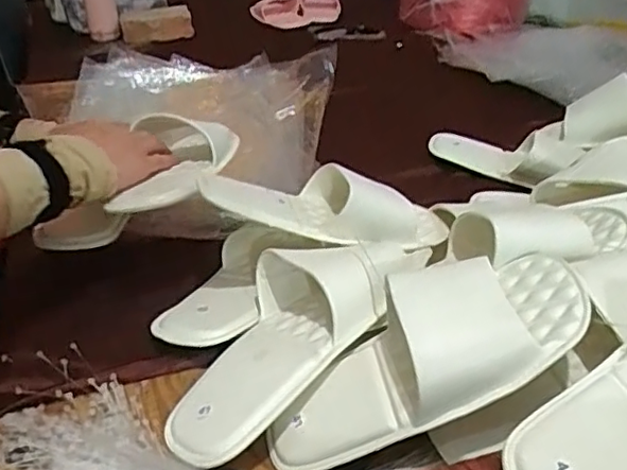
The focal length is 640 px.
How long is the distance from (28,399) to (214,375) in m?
0.138

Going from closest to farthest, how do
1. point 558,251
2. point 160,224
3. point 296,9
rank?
point 558,251, point 160,224, point 296,9

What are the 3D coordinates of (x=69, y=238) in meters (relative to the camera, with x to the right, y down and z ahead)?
(-0.229, 0.003, 0.602)

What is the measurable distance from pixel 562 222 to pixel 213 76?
0.712m

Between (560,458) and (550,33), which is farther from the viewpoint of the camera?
(550,33)

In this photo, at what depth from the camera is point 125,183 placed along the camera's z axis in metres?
0.612

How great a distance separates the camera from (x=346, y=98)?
107.0 centimetres

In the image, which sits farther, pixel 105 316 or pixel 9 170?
pixel 105 316

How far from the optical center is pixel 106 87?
100.1 centimetres

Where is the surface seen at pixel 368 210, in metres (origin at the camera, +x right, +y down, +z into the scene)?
(0.047, -0.021, 0.554)

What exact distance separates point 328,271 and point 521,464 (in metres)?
0.218

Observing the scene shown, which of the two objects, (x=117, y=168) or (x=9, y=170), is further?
(x=117, y=168)

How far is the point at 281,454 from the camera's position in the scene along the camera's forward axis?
44.3 centimetres

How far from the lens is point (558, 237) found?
0.490 metres

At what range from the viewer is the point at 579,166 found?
659 millimetres

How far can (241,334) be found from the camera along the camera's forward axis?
52.3 centimetres

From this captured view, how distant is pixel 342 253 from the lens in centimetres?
54.6

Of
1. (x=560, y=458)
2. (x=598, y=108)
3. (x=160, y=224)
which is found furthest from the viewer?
(x=598, y=108)

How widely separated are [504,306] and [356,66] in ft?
2.927

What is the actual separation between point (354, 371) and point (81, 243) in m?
0.308

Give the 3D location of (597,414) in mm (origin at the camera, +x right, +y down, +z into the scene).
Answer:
(161, 101, 367)

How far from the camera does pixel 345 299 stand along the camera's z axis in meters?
0.492
